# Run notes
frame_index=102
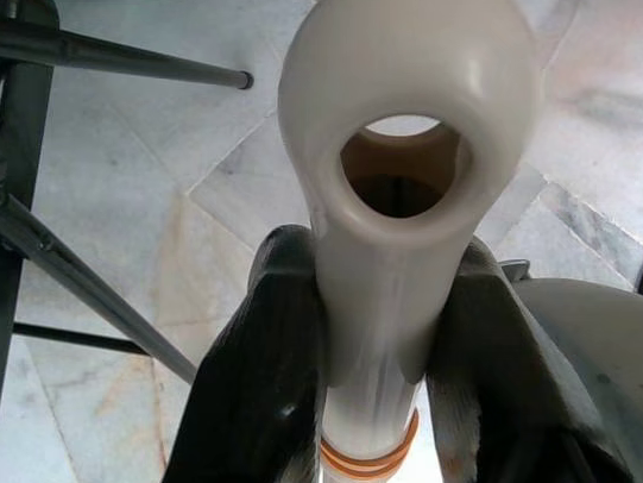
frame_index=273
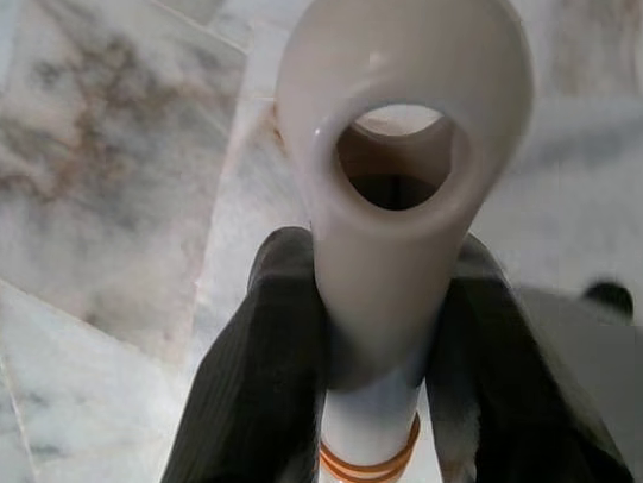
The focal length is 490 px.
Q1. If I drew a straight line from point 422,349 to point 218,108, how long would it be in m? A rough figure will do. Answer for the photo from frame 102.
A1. 0.65 m

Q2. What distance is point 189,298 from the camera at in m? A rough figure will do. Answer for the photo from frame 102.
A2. 0.70 m

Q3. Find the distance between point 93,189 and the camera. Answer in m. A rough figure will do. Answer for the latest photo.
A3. 0.68 m

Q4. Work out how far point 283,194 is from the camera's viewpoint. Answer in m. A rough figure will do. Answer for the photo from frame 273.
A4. 0.66 m

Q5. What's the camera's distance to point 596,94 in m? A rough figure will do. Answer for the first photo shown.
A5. 0.61 m

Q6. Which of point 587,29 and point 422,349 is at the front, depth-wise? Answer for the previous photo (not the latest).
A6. point 422,349

